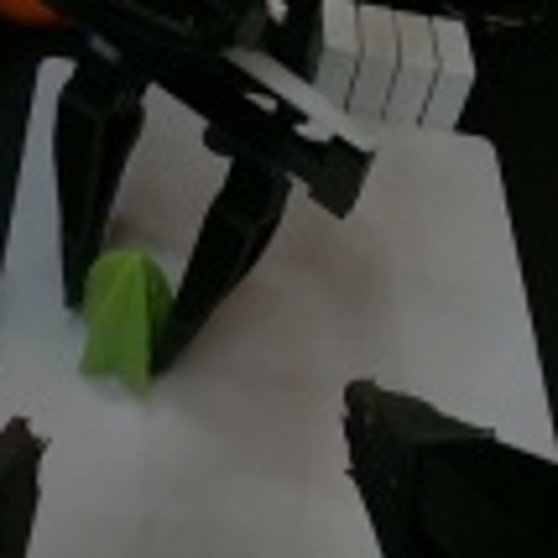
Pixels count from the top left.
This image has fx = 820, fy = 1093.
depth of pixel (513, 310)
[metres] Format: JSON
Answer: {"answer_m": 0.435}
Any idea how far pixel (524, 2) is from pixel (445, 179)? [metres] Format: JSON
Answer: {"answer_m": 0.148}
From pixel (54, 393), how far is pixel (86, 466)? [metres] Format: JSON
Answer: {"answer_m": 0.030}
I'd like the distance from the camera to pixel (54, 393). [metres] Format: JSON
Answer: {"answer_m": 0.347}
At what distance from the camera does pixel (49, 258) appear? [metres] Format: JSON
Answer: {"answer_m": 0.380}
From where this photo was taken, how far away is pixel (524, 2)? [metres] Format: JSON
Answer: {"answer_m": 0.561}
